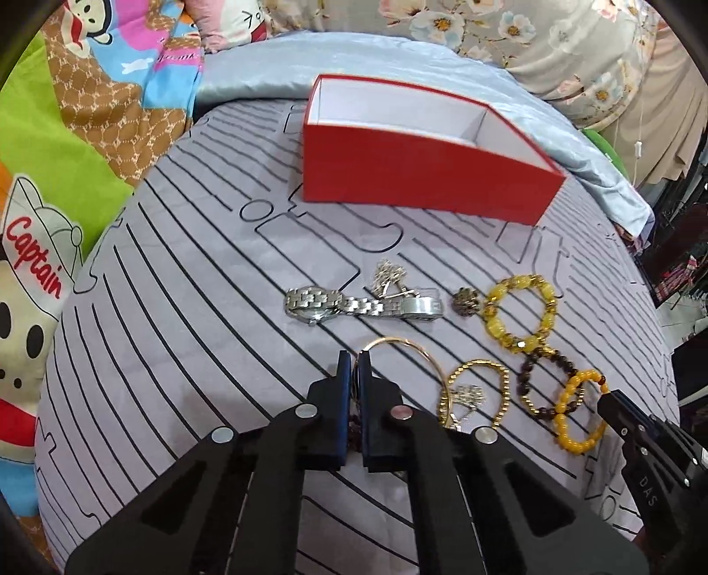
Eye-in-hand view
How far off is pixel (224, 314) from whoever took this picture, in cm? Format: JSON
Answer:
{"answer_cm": 14.4}
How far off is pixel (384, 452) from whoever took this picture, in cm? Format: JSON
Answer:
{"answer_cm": 6.4}
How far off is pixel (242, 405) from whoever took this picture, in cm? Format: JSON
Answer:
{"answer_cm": 12.0}
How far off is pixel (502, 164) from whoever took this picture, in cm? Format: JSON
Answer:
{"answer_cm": 17.0}
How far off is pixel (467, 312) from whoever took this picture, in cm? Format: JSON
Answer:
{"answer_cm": 16.1}
